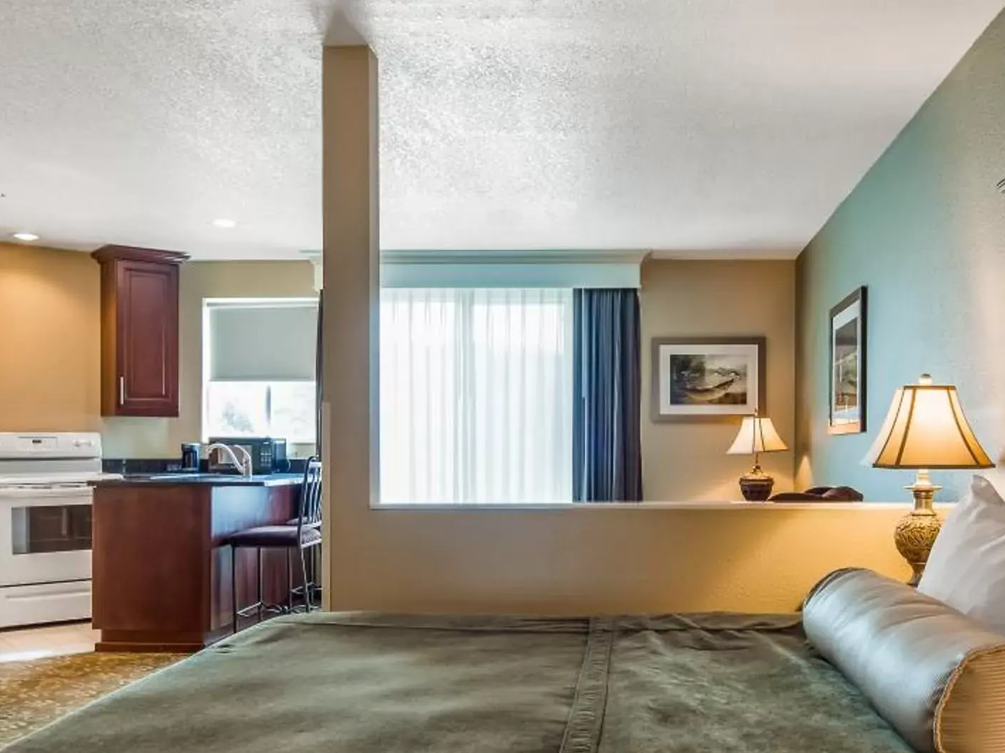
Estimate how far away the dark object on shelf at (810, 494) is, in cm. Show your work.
Edge pixels: (770, 496), (863, 495)
Physical size ≈ 35.7 cm
Apparent size = sqrt((863 - 770)^2 + (496 - 495)^2) = 93 px
Focal length ≈ 1010 px
Distance from the camera = focal length * physical size / apparent size = 1010 * 35.7 / 93 = 387.7 cm
